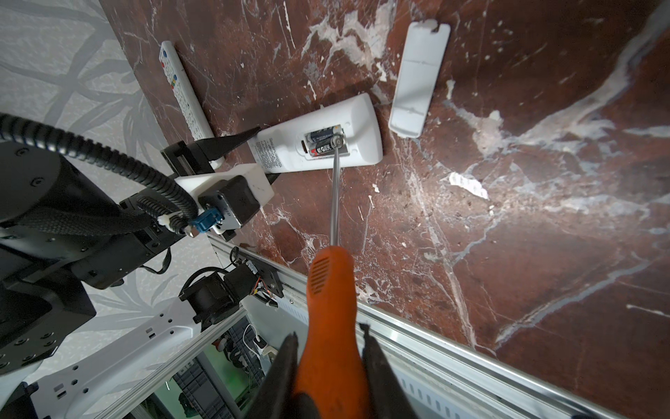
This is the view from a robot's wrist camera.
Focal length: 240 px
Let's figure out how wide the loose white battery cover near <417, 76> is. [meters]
About 0.024 meters.
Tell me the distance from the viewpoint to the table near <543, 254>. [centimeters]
Maybe 14.5 centimeters.
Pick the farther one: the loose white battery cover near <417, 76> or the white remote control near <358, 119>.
Probably the white remote control.
